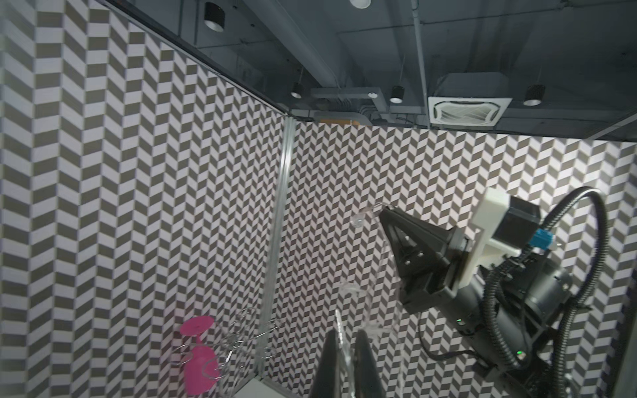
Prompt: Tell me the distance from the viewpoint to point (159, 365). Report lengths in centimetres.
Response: Approximately 55 centimetres

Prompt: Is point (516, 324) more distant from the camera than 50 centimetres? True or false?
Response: False

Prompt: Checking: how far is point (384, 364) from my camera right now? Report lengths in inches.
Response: Approximately 28 inches

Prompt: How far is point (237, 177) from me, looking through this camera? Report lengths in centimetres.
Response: Approximately 67 centimetres

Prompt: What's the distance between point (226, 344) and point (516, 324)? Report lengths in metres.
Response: Approximately 0.80 metres

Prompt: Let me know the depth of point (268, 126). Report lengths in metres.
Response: Approximately 0.74 metres

